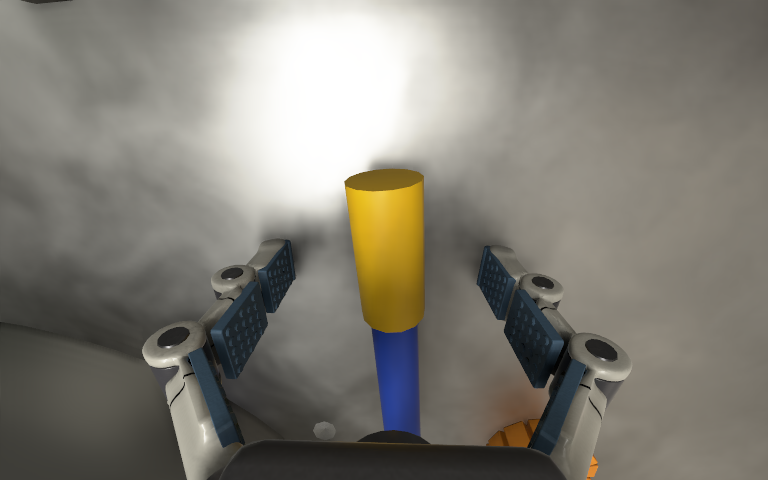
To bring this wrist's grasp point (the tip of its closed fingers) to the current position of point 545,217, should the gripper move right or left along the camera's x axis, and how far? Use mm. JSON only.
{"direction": "right", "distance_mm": 72}

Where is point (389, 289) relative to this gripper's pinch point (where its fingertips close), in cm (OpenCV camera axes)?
(0.0, 0.4, -4.0)

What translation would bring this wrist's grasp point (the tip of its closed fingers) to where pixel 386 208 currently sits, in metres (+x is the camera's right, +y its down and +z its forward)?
(-0.001, -0.022, -0.054)

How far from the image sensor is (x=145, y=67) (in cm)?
10.7

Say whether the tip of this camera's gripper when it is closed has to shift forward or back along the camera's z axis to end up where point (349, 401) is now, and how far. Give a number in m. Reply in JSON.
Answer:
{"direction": "forward", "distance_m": 0.057}

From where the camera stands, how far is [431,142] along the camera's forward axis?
117 mm

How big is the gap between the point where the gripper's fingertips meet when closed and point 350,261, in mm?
19

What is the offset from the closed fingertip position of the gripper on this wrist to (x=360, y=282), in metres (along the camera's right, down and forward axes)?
(-0.010, 0.002, -0.034)

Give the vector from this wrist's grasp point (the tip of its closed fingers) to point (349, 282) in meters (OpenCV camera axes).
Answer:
(-0.019, 0.009, 0.011)

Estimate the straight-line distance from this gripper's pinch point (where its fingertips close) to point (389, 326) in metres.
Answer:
0.038

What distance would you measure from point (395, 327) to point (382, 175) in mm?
55

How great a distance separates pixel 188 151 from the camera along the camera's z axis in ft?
0.396

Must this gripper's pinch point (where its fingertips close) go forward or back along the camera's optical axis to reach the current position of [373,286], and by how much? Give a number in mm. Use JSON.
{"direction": "back", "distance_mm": 39}

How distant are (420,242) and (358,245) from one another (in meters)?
0.021

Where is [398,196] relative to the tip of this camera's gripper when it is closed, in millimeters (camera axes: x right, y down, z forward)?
(3, -26, -55)

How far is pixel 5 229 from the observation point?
0.139m

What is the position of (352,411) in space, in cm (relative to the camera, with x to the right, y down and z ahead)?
(-2.2, 11.9, 20.1)

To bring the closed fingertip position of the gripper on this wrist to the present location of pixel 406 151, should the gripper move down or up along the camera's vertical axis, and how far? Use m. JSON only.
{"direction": "up", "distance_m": 0.050}

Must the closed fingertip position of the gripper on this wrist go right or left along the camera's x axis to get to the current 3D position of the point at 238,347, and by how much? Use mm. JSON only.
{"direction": "left", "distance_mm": 50}
